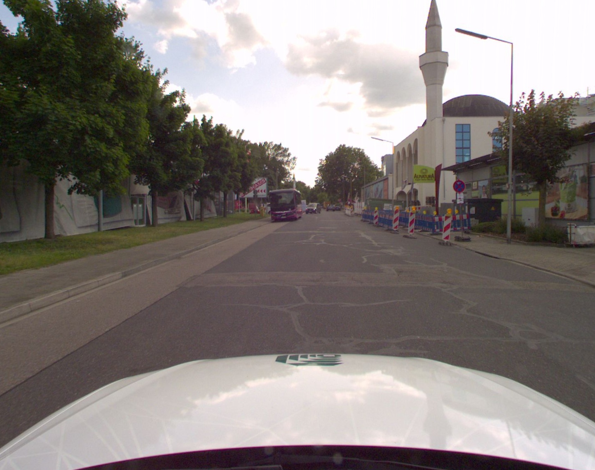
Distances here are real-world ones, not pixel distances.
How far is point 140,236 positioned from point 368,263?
12.2m

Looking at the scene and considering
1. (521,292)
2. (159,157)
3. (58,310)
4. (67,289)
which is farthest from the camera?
(159,157)

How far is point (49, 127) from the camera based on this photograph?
1138 cm

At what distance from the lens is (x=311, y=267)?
32.4 ft

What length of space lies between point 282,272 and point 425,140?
156 ft

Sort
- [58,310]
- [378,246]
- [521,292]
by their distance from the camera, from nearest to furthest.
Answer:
[58,310] < [521,292] < [378,246]

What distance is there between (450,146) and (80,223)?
1592 inches

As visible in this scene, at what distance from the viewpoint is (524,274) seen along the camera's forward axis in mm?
9372

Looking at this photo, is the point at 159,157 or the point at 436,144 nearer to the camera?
the point at 159,157

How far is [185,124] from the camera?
80.5 feet

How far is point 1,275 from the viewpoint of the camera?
884cm

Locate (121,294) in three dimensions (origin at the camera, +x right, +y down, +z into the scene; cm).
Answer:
(-325, 107, 757)

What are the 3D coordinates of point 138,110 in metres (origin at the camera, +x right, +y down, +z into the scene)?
(-5.79, -4.51, 14.30)

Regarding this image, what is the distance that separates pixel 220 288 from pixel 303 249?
6447mm

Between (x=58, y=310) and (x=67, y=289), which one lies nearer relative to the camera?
(x=58, y=310)

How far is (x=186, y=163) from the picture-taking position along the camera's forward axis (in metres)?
23.3

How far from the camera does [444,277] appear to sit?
8521 mm

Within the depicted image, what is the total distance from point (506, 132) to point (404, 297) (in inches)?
575

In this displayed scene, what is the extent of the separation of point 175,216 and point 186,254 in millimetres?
19337

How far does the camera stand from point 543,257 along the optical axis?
12.3 metres

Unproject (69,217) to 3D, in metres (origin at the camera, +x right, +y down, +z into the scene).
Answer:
(-10.58, -0.83, 18.74)

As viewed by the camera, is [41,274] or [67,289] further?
[41,274]

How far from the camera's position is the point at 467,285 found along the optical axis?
7.75 metres
